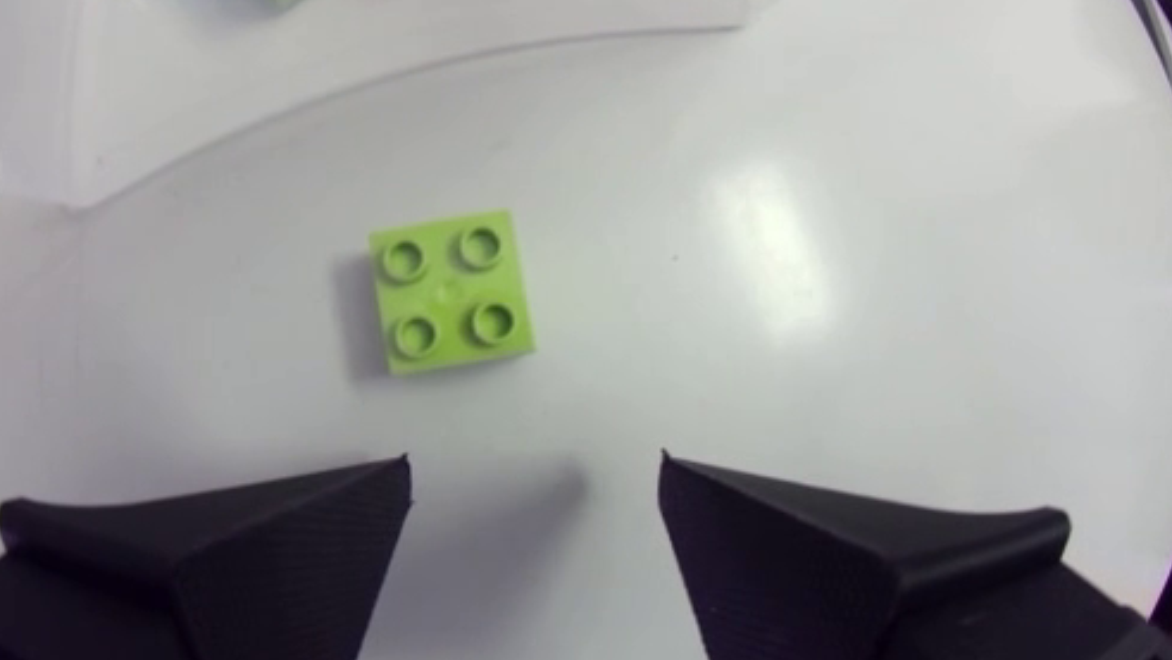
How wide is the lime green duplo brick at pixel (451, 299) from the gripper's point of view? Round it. My estimate is 0.03 m.
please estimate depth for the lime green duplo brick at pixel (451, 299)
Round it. Close to 0.11 m.
